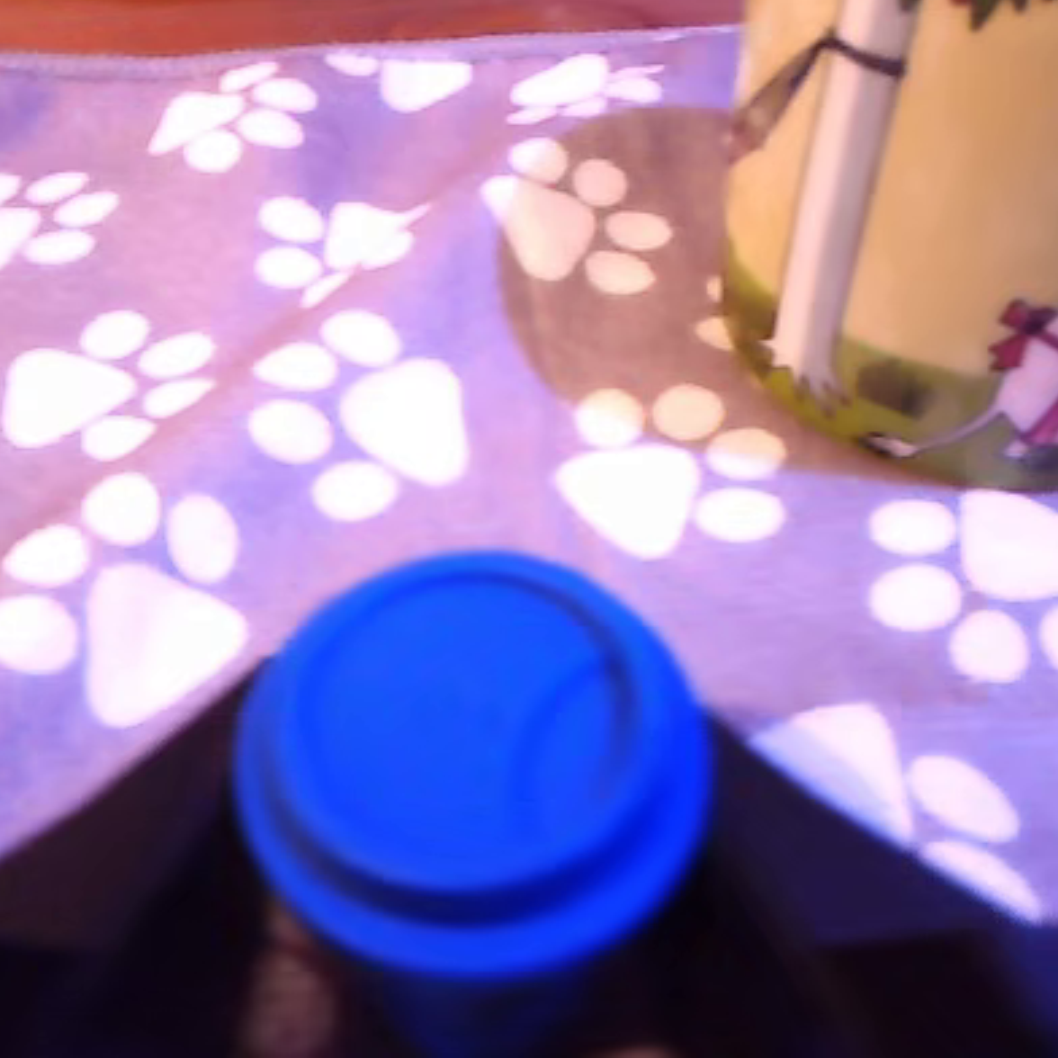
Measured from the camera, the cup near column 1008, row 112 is 5in away.
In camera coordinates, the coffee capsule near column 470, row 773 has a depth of 4in.
